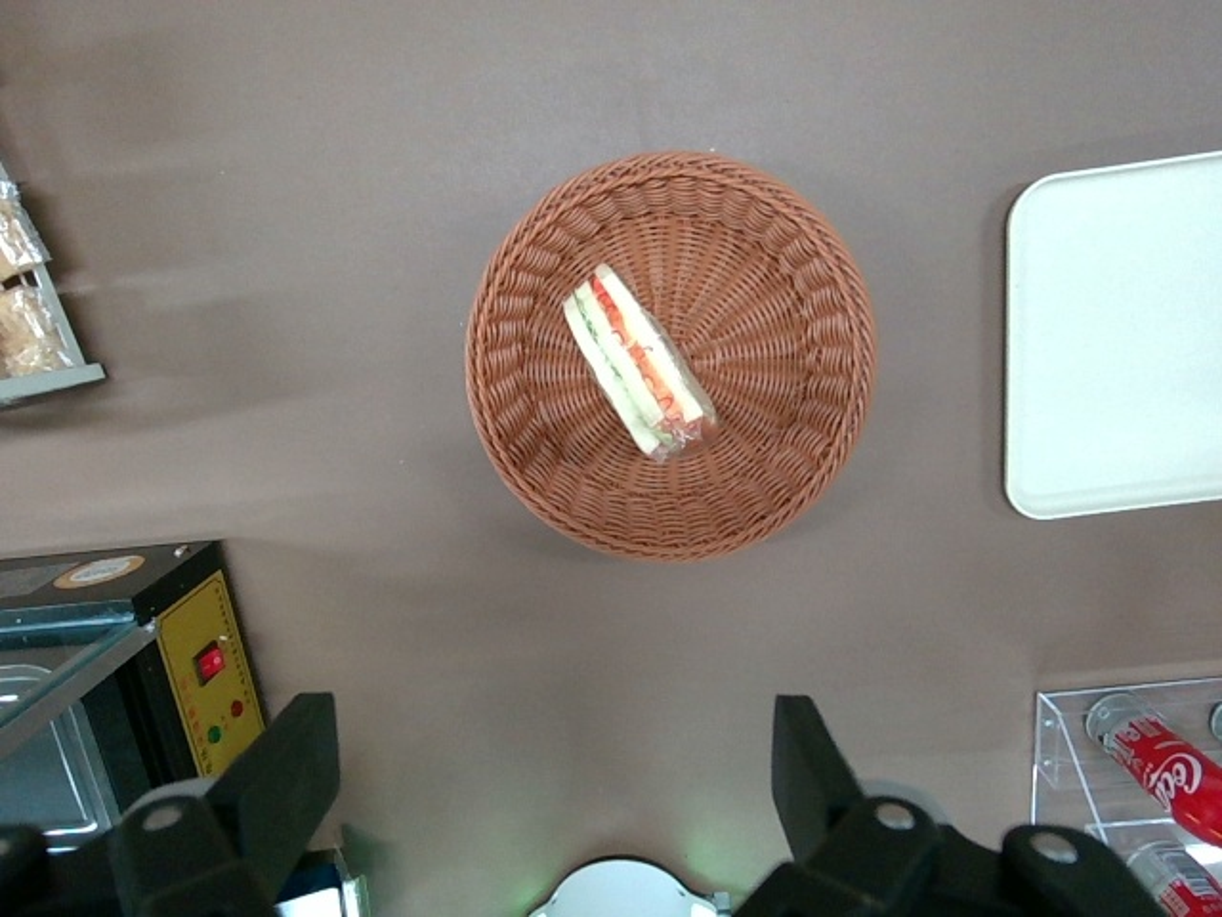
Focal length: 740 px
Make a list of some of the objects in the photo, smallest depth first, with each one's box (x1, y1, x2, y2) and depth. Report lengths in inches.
- wrapped sandwich: [563, 266, 718, 462]; 18.4 in
- black yellow toaster oven: [0, 543, 265, 848]; 20.8 in
- gray rack: [0, 162, 105, 409]; 21.2 in
- brown wicker basket: [466, 153, 874, 560]; 21.7 in
- red soda bottle: [1086, 693, 1222, 846]; 22.3 in
- packaged bread: [0, 287, 73, 376]; 22.4 in
- white tray: [1006, 153, 1222, 520]; 22.5 in
- clear acrylic bin: [1031, 678, 1222, 877]; 26.5 in

